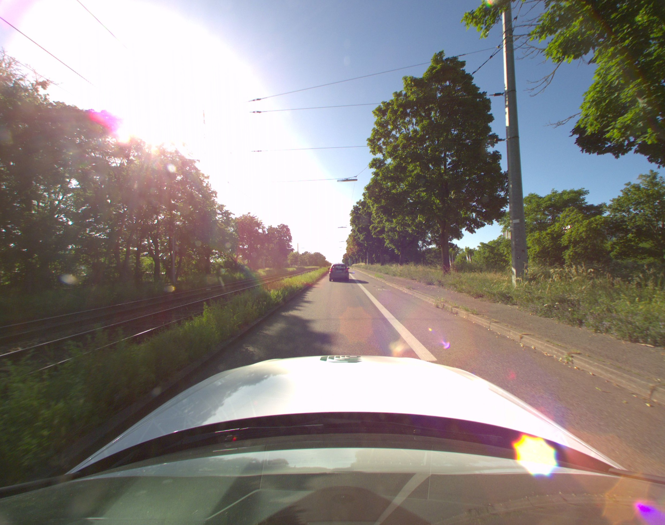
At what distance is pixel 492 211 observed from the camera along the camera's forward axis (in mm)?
13774

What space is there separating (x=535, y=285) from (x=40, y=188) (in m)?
23.3

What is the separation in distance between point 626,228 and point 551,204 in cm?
924

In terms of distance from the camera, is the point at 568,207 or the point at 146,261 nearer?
the point at 568,207

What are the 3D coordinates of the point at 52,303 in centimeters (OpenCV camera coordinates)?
(-978, 143, 855)

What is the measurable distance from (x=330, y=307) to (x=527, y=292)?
5754 millimetres

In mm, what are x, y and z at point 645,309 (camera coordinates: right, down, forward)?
(5944, 916, 4795)

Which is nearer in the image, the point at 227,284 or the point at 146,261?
the point at 227,284

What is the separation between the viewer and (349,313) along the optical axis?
24.7 ft

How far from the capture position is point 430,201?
15.4 metres

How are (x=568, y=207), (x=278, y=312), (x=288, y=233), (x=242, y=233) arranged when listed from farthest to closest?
(x=288, y=233)
(x=242, y=233)
(x=568, y=207)
(x=278, y=312)

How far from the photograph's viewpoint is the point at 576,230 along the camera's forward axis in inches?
1092

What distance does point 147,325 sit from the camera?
6723mm

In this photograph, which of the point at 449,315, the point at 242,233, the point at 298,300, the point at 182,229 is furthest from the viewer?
the point at 242,233

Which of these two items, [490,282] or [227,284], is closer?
[490,282]

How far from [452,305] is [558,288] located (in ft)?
9.17

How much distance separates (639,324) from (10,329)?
14157 mm

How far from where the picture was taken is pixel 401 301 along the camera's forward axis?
953 centimetres

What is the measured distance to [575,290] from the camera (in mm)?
6616

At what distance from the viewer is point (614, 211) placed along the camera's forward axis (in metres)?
27.0

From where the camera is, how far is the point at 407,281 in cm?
1672

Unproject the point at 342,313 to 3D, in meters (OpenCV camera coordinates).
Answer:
(0.15, 1.53, 7.37)

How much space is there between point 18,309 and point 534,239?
4466 centimetres
